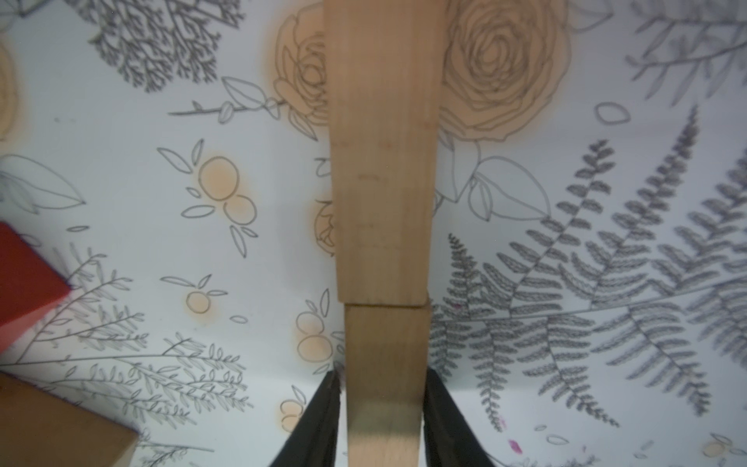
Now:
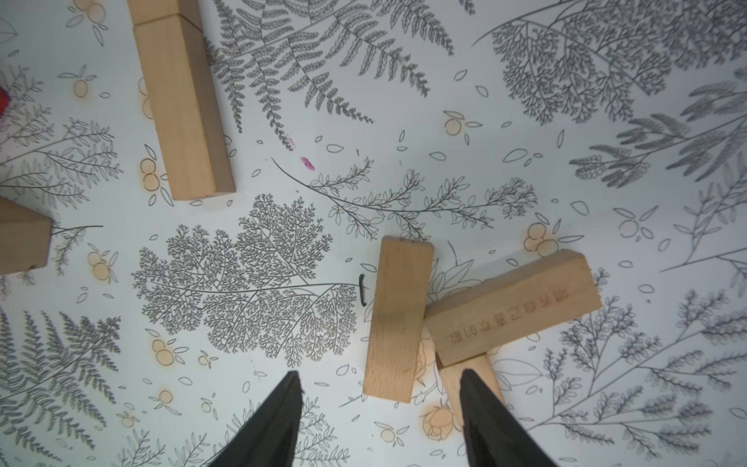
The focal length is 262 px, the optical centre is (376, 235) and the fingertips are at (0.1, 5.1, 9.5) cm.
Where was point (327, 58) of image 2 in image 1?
[593, 352]
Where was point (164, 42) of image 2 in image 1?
[392, 339]
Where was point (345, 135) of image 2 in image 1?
[577, 431]
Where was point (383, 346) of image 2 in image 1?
out of view
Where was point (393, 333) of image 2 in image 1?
out of view
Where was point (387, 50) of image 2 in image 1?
[679, 362]
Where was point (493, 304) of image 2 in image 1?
out of view
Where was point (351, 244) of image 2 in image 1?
out of view
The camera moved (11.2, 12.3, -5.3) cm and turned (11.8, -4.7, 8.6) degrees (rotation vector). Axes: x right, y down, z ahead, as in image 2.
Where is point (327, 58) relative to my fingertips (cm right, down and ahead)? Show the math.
Match in image 1: (593, 352)
Lens distortion: small
Corrected for the turn = (593, 352) rotated by (-11.8, 4.7, -8.6) degrees = (685, 393)
Shift in x = 685 - 327 = 358 px
Pixels from centre = 685 - 376 = 309 px
Depth = (focal length * move right - pixels from centre * move ahead) / shift = (262 * 11.2 - 309 * (-5.3)) / 358 = (2934.4 - (-1637.7)) / 358 = 4572.1 / 358 = 12.8 cm
Right of the camera: about -2.4 cm
Down from the camera: about -8.1 cm
Offset = (right, down, depth) - fingertips = (-2.4, -8.1, 12.8) - (0.1, 5.1, 9.5) = (-2.5, -13.2, 3.3) cm
Would closing now pinch that exact spot? no
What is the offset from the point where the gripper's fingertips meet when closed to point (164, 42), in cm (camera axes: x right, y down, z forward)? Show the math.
Match in image 1: (392, 339)
Lens distortion: small
Corrected for the turn = (392, 339) rotated by (-11.8, 4.7, -8.6) degrees = (439, 404)
Shift in y = 404 - 42 = 362 px
Pixels from centre = 404 - 235 = 169 px
Depth = (focal length * move down - pixels from centre * move ahead) / shift = (262 * 12.3 - 169 * (-5.3)) / 362 = (3222.6 - (-895.7)) / 362 = 4118.3 / 362 = 11.4 cm
Right of the camera: about -9.3 cm
Down from the camera: about -7.8 cm
Offset = (right, down, depth) - fingertips = (-9.3, -7.8, 11.4) - (0.1, 5.1, 9.5) = (-9.4, -12.9, 1.9) cm
Would closing now pinch that exact spot? no
